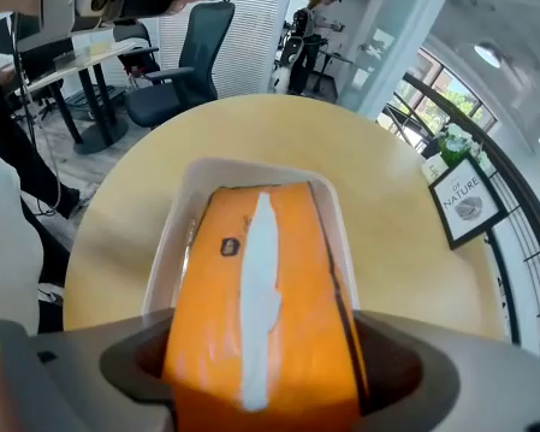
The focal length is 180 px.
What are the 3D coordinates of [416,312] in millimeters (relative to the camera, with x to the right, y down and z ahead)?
(218, 140, 204)

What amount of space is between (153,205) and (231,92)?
5.632 ft

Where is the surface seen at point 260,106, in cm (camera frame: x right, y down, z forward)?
(-2.3, -26.7, 40.3)

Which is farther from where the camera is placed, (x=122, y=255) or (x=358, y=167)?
(x=358, y=167)

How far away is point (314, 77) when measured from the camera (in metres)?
3.064

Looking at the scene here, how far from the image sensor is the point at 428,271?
24.8cm

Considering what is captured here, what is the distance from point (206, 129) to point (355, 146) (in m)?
0.336

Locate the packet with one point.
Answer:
[261, 302]

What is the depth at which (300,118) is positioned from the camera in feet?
1.343

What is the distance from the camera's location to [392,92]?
3.750 feet

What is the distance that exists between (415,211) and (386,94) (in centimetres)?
145.7

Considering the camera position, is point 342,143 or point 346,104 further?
point 346,104

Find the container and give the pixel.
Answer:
[166, 266]

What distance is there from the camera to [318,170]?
313 millimetres

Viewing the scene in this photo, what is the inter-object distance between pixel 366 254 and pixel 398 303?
8.6 cm

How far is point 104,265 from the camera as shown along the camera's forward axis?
0.505 ft

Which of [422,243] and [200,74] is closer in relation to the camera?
[422,243]

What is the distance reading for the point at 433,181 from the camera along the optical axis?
0.385 m

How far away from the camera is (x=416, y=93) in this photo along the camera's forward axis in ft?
9.870
